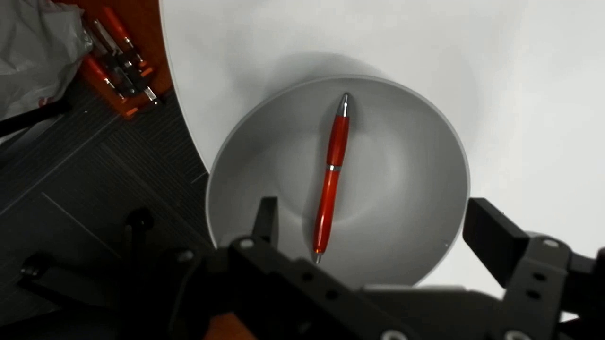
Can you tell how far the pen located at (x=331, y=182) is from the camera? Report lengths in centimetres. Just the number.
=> 26.0
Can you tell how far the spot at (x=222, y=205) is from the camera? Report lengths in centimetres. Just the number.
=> 22.4
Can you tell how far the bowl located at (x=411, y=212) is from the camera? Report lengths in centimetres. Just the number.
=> 27.3
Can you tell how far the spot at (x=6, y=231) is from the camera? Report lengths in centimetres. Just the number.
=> 108.8
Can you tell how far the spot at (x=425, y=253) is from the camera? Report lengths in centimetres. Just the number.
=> 25.5
